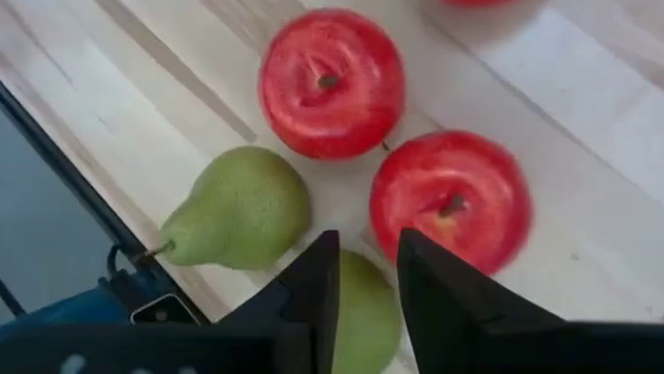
Compute the depth of pixel (x=515, y=40) in camera coordinates. Roughly is fine. about 22 cm
Tell me the distance between the camera and pixel (x=281, y=234). Roughly is fine. about 24 cm
What is the distance between pixel (x=281, y=234) and pixel (x=444, y=158), measured point to point? Roughly is fine. about 11 cm
